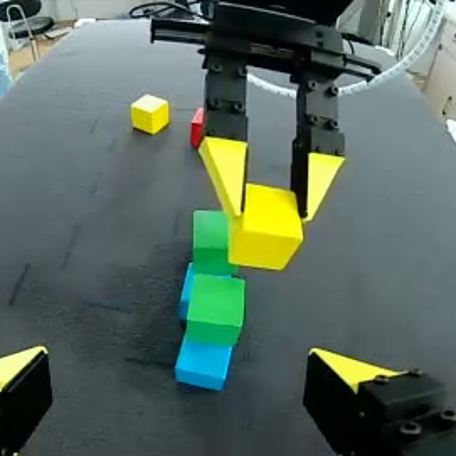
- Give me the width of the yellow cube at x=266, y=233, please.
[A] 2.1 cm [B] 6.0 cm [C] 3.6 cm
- [C] 3.6 cm
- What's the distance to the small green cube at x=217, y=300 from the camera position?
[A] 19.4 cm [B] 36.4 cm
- [A] 19.4 cm
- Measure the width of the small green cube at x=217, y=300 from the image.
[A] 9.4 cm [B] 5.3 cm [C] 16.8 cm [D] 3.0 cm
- [D] 3.0 cm
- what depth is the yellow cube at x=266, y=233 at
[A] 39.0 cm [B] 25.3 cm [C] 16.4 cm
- [C] 16.4 cm
